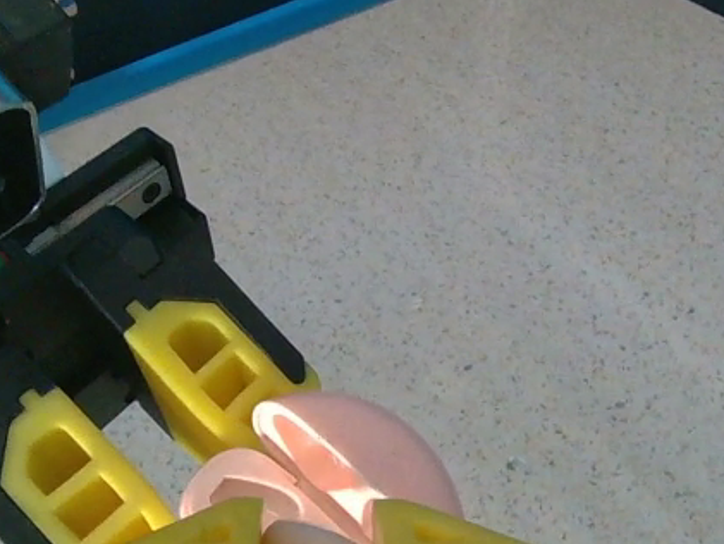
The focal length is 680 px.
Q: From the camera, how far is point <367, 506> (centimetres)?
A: 11.3 centimetres.
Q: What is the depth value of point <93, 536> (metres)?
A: 0.120 metres.
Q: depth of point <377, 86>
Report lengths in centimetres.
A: 59.7 centimetres.
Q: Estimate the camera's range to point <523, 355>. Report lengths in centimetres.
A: 41.0 centimetres.
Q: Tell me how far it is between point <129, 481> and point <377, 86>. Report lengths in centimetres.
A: 51.6 centimetres.
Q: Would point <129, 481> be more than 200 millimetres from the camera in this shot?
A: No.
